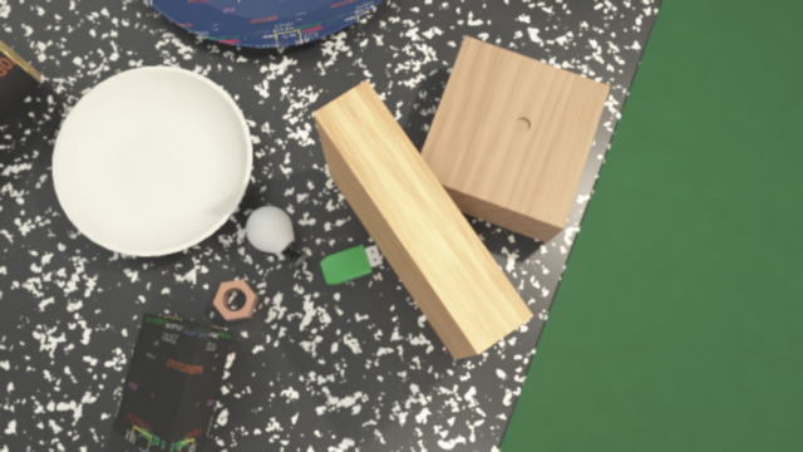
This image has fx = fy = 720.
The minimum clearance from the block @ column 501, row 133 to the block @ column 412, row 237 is 0.2 inches.
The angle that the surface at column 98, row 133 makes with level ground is 36 deg.
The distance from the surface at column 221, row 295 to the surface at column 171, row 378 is 3.2 inches.
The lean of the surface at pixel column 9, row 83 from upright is 21 deg.
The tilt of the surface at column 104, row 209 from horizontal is 34 deg.
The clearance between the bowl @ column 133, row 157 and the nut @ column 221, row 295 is 1.3 inches.
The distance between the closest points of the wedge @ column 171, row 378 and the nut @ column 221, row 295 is 0.3 inches.
